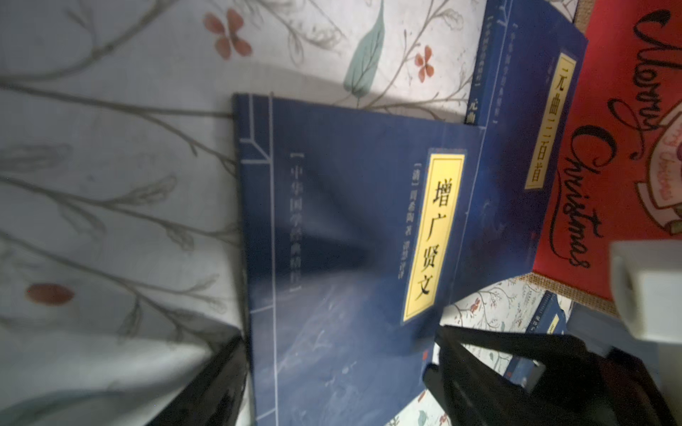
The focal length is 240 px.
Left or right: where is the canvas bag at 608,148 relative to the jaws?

right

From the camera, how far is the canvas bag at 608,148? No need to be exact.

0.18 m

